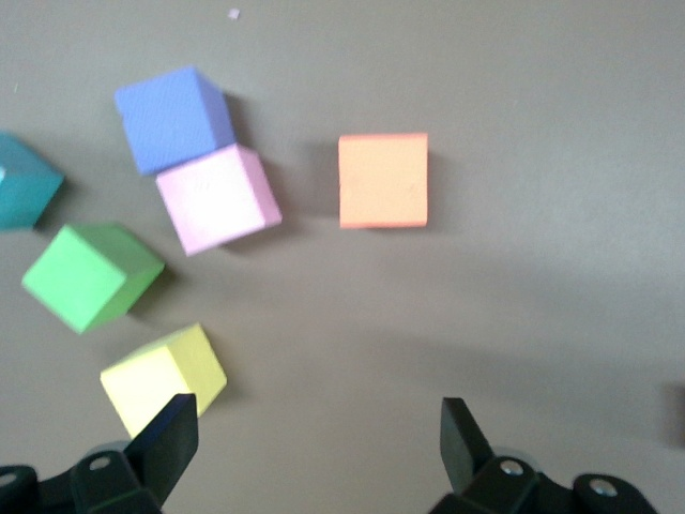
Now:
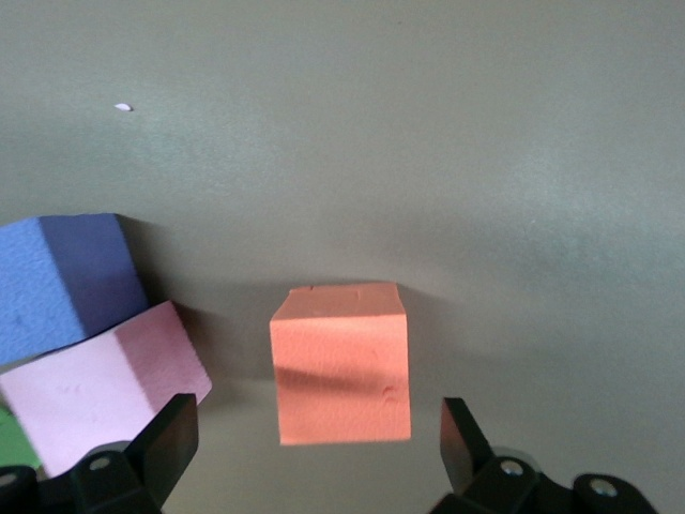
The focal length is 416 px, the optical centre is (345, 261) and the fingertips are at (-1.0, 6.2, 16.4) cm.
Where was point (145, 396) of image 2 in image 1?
[253, 191]
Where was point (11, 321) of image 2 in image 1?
[169, 137]
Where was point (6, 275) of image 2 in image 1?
[169, 105]
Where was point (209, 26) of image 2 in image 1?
out of view
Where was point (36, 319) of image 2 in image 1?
[186, 135]
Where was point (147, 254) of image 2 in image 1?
[241, 121]
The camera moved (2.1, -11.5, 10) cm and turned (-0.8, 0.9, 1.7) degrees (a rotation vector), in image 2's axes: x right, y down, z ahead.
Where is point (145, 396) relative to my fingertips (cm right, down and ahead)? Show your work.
Match in image 1: (253, 191)
Lens distortion: small
With the camera's turn undone = (253, 191) rotated by (0.8, -0.9, -1.7) degrees = (244, 188)
Shift in y = 188 − 396 = -208 px
Pixels from centre = 188 − 261 = -73 px
Depth = (focal length × move down − pixels from centre × move ahead) / shift = (416 × (-11.5) − (-73) × 10) / (-208) = (-4784 − (-730)) / (-208) = -4054 / (-208) = 19.5 cm
Right of the camera = (x − centre x) × depth / focal length = (145 − 345) × 19.5 / 416 = -9.4 cm
Down from the camera = (y − centre y) × depth / focal length = (396 − 261) × 19.5 / 416 = 6.3 cm
Offset = (right, down, depth) − fingertips = (-9.4, 6.3, 19.5) − (-1.0, 6.2, 16.4) = (-8.4, 0.1, 3.1) cm
Would closing now pinch that exact spot? no
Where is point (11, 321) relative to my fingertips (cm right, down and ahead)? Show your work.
Match in image 1: (169, 137)
Lens distortion: small
With the camera's turn undone = (169, 137) rotated by (0.8, -0.9, -1.7) degrees = (157, 135)
Shift in y = 135 − 321 = -186 px
Pixels from centre = 135 − 261 = -126 px
Depth = (focal length × move down − pixels from centre × move ahead) / shift = (416 × (-11.5) − (-126) × 10) / (-186) = (-4784 − (-1260)) / (-186) = -3524 / (-186) = 18.9 cm
Right of the camera ≈ -15.4 cm
Down from the camera ≈ 2.8 cm
Offset = (right, down, depth) − fingertips = (-15.4, 2.8, 18.9) − (-1.0, 6.2, 16.4) = (-14.4, -3.4, 2.5) cm
Would closing now pinch that exact spot? no
